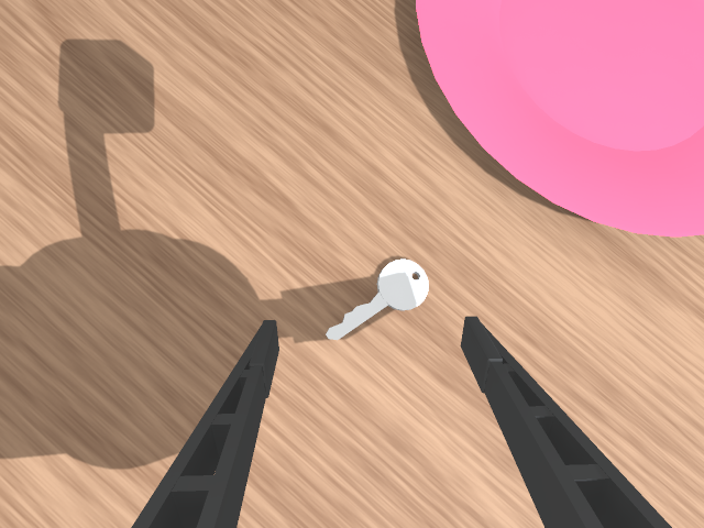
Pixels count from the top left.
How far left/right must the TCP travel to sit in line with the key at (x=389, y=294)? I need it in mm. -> right: 12 millimetres
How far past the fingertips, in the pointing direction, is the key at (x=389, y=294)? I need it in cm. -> 3.5 centimetres
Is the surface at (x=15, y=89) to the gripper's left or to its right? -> left
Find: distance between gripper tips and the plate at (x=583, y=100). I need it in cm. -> 18.1 centimetres
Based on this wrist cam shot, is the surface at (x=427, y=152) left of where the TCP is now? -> no
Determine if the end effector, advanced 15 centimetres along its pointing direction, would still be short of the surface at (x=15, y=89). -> no
